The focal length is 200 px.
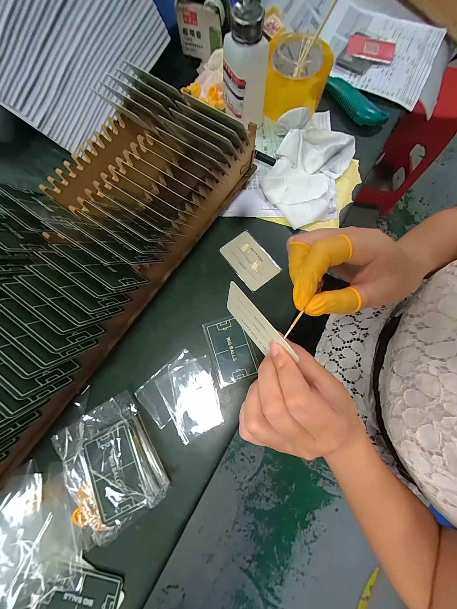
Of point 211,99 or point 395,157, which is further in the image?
point 395,157

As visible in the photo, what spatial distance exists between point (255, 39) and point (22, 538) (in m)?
0.640

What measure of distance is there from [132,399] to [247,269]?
0.235 m

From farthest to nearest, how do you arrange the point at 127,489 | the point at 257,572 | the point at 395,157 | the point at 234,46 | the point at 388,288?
the point at 395,157 → the point at 257,572 → the point at 234,46 → the point at 127,489 → the point at 388,288

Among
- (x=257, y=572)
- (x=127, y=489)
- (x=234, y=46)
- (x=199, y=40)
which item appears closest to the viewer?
(x=127, y=489)

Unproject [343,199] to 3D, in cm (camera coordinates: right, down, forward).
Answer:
(18.6, -17.0, 33.0)

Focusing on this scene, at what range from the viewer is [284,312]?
0.287 metres

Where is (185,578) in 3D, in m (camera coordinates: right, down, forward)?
(-0.170, 1.097, 0.818)

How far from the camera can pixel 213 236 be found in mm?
317

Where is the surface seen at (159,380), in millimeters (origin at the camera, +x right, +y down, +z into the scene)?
(-92, 101, 272)

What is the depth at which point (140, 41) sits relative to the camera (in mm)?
330

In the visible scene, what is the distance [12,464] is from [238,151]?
1.523 ft

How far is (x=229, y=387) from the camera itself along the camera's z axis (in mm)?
270

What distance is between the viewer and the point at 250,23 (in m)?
0.238

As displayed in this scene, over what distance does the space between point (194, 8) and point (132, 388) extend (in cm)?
56.9

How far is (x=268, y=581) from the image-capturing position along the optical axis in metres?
0.808

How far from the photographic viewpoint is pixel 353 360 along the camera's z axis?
327 millimetres

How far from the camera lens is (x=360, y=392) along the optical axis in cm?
31.1

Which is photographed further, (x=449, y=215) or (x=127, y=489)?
(x=449, y=215)

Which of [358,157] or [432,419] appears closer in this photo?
[432,419]

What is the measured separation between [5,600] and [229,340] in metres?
0.355

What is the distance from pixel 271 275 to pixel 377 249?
0.525ft

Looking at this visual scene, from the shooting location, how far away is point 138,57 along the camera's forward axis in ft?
1.131
